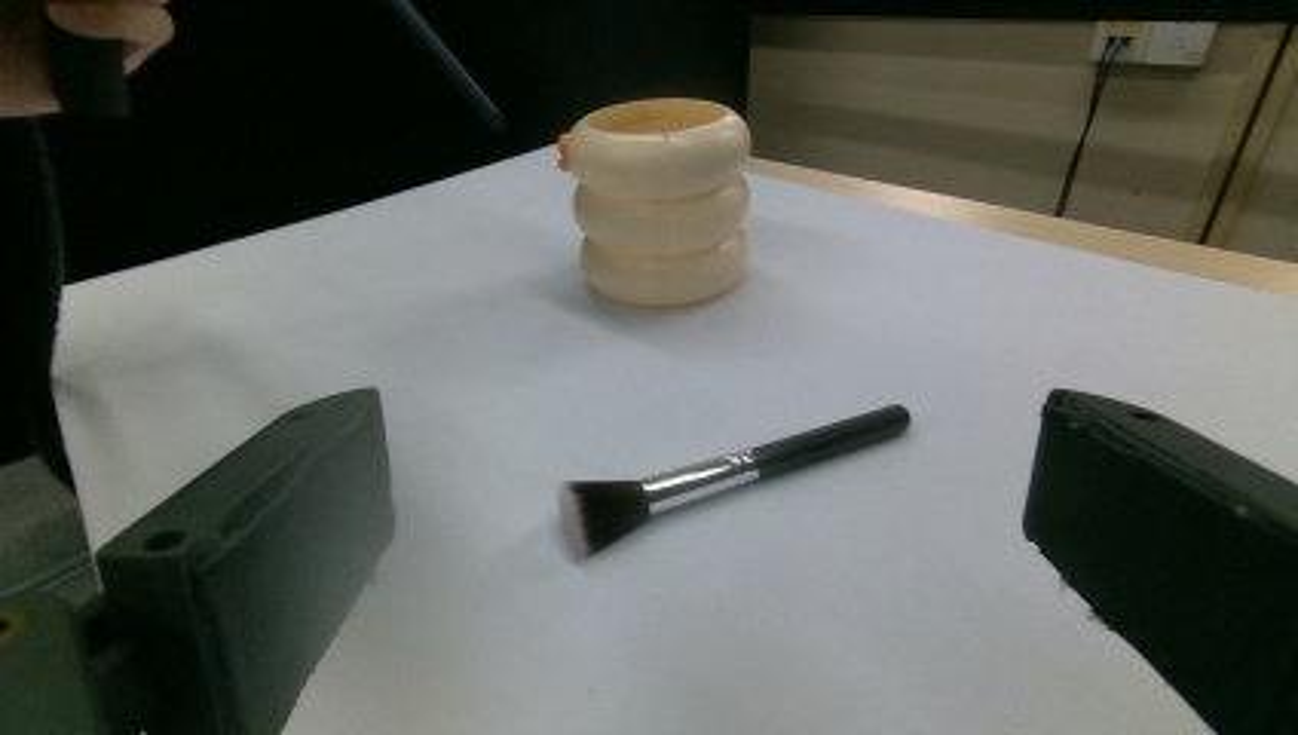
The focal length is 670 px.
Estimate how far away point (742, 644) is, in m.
0.20
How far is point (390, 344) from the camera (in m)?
0.38
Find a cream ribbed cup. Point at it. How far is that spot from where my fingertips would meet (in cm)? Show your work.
Where the fingertips would meet: pixel (700, 404), depth ≈ 11.2 cm
Cream ribbed cup: pixel (659, 197), depth ≈ 34.5 cm
Forward = object depth - fingertip depth = 34.5 - 11.2 = 23.3 cm
Right of the fingertips ≈ -0.3 cm
Down from the fingertips ≈ -9.3 cm
Distance = √(forward² + right² + down²) = √(23.3² + (-0.3)² + (-9.3)²) = 25.1 cm
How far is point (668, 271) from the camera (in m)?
0.37
